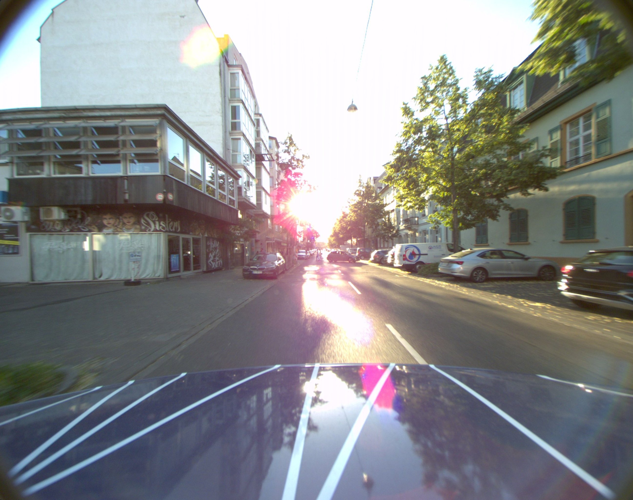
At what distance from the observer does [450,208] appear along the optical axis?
41.6ft

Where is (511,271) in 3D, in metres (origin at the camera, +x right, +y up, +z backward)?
(8.09, -0.80, -9.27)

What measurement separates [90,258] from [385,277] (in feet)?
48.2

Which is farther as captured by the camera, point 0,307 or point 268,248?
point 268,248

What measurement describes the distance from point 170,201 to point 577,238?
61.8 ft

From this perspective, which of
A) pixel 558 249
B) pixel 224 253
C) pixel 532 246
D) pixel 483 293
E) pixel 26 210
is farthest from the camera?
pixel 224 253

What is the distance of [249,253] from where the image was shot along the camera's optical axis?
2492 cm

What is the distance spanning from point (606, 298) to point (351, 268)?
47.6 feet

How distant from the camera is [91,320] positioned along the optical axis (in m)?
5.32

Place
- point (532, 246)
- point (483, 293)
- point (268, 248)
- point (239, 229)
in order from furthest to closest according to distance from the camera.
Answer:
point (268, 248) > point (239, 229) > point (532, 246) > point (483, 293)

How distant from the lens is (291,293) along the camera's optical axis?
8.70 meters

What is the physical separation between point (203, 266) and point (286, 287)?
23.0 ft

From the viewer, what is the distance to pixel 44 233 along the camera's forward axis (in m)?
9.70

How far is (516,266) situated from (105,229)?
1803cm

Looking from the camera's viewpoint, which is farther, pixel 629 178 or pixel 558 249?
pixel 558 249

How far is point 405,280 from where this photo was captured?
11.9 metres

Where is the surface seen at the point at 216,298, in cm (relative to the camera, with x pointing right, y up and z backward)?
(-361, -164, -795)

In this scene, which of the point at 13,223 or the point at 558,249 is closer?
the point at 13,223

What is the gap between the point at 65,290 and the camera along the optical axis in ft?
29.0

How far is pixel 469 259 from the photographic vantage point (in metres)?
9.53

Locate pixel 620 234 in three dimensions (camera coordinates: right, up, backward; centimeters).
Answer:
(1250, 75, -917)

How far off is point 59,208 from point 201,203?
17.0ft

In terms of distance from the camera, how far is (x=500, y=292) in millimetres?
8050
